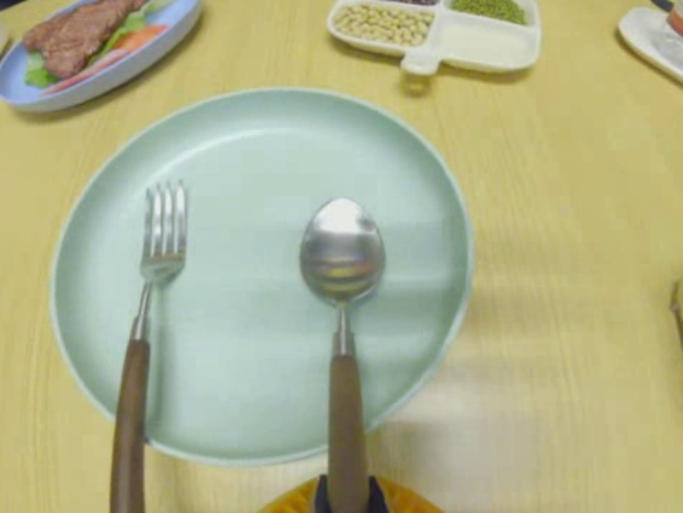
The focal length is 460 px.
Prompt: Tell me whether the spoon located at x=345, y=333 is closer to the camera than the white divided dish located at x=504, y=41.
Response: yes

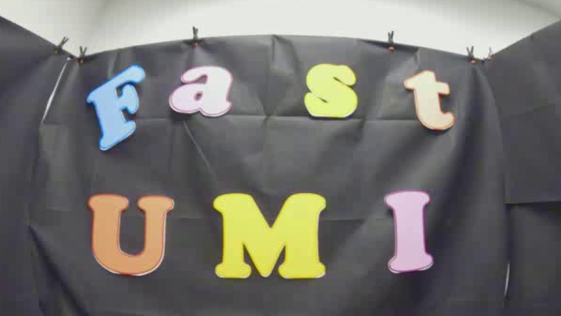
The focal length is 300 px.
Prompt: Tell me whether the spot at pixel x=112, y=82 is closer to the camera than the spot at pixel x=125, y=303.
Response: no

